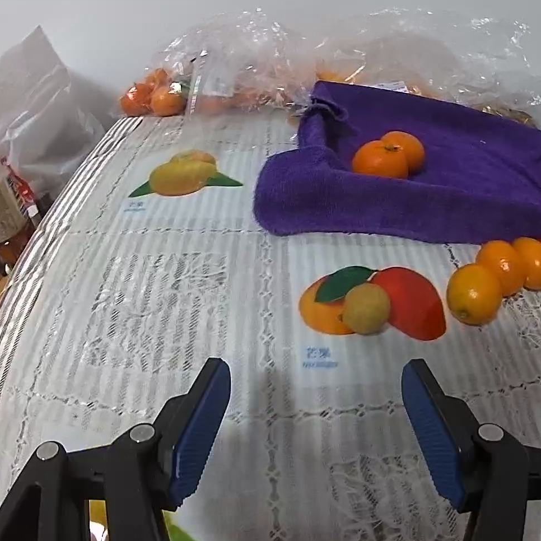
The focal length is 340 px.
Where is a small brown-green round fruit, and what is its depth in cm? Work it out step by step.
Pixel: (366, 304)
Endpoints: (361, 334), (371, 283)
Size in pixels = √((371 − 361)² + (334 − 283)²) = 52 px
Real size ≈ 2.6 cm
Distance from the camera = focal length × real size ÷ size in pixels = 340 × 2.6 ÷ 52 = 17.0 cm
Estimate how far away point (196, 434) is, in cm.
7.7
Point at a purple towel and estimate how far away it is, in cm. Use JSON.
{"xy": [488, 177], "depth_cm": 30.0}
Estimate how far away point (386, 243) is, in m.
0.222
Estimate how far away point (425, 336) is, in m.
0.176
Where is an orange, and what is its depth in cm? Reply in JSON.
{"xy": [497, 256], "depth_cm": 19.1}
